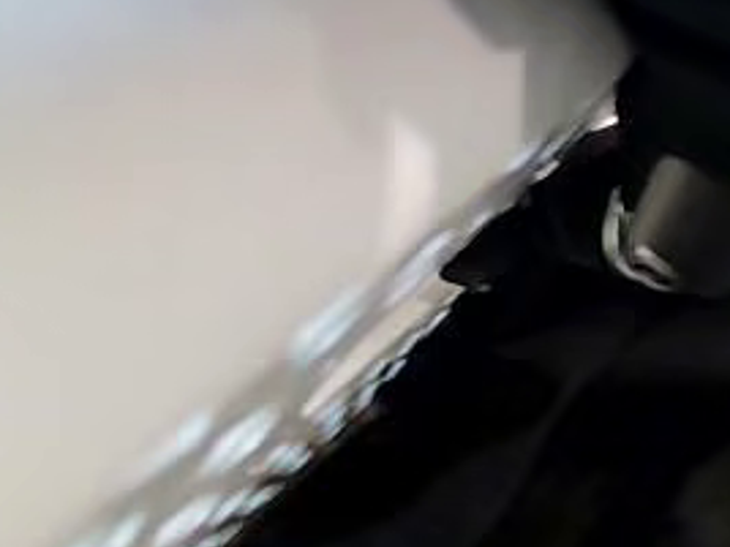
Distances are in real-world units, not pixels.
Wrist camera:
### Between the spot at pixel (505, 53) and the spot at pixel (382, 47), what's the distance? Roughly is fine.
A string stretched from the spot at pixel (505, 53) to the spot at pixel (382, 47) would measure 1 cm.

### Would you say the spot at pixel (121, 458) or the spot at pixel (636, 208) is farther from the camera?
Given the spot at pixel (121, 458) and the spot at pixel (636, 208), the farther one from the lens is the spot at pixel (636, 208).

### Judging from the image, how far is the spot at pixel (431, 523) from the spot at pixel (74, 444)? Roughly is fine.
The direct distance between the spot at pixel (431, 523) and the spot at pixel (74, 444) works out to 11 cm.

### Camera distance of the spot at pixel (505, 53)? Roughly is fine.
In this image, the depth of the spot at pixel (505, 53) is roughly 7 cm.

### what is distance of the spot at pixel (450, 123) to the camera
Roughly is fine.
From the look of it, the spot at pixel (450, 123) is 7 cm from the camera.

